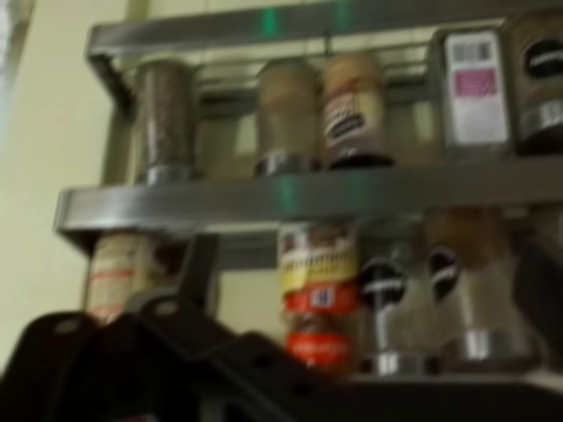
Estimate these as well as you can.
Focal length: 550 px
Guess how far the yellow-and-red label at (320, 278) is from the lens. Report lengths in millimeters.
~283 millimetres

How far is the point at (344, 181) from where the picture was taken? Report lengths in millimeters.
~277 millimetres

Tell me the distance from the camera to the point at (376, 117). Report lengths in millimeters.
~333 millimetres

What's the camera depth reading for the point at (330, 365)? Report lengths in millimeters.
~282 millimetres

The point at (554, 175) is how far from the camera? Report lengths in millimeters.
~268 millimetres

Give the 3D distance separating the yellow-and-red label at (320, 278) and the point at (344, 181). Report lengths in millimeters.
~51 millimetres

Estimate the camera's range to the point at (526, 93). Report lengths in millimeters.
~309 millimetres

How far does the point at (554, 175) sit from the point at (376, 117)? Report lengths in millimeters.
~105 millimetres

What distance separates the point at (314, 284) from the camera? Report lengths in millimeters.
~283 millimetres

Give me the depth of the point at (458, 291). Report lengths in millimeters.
~271 millimetres

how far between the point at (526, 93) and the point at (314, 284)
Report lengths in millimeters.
~159 millimetres

